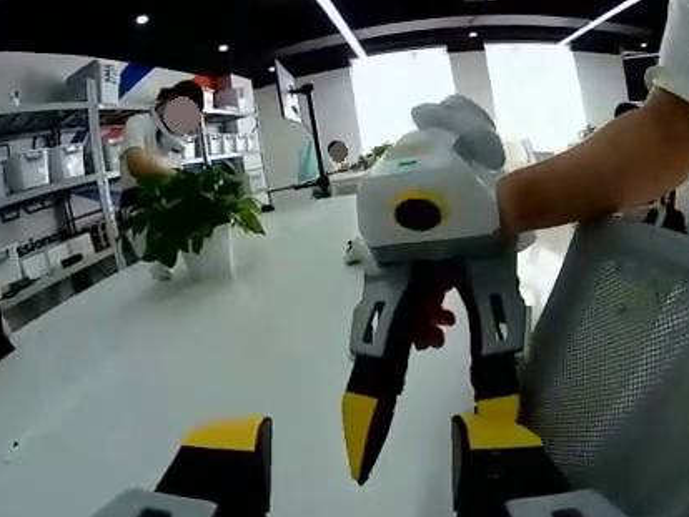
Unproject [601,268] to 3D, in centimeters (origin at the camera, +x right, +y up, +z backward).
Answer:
(21.1, -0.9, -23.3)

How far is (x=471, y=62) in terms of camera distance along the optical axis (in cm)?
493.6

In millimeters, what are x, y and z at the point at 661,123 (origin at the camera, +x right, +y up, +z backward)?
(258, 113, -184)

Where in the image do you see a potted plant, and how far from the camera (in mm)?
(190,210), 759 mm

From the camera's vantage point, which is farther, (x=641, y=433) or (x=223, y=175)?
(x=223, y=175)

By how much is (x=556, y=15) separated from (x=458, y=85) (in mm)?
2106

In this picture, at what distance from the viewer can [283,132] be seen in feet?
18.224

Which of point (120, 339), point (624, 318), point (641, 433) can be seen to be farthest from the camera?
point (120, 339)

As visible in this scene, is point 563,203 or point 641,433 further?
point 563,203

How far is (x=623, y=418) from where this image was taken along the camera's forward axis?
169 millimetres

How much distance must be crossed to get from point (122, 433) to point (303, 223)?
111.2cm

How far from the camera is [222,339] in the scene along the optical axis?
51.9 cm

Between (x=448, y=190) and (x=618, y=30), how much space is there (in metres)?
6.554

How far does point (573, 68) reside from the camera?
4.511m

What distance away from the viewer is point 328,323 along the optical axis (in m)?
0.524

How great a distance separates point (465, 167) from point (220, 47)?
503.9 centimetres

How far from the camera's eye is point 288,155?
560.1cm

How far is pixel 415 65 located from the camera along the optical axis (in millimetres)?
5121
